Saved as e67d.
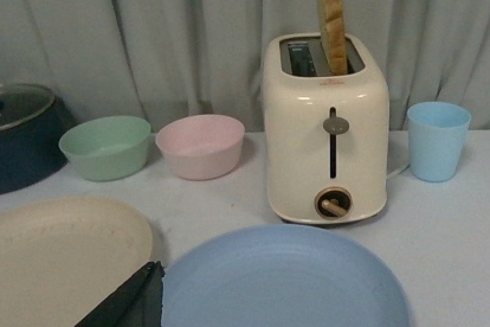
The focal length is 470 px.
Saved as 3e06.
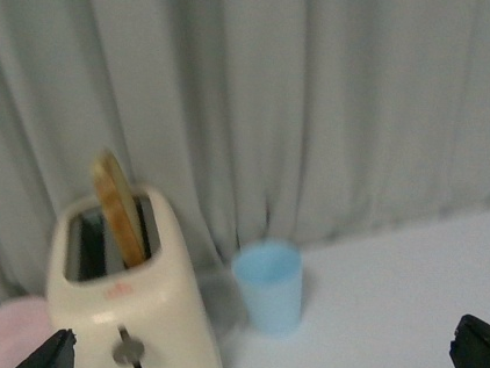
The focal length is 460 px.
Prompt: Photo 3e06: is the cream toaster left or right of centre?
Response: left

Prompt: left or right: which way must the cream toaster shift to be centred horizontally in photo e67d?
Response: left

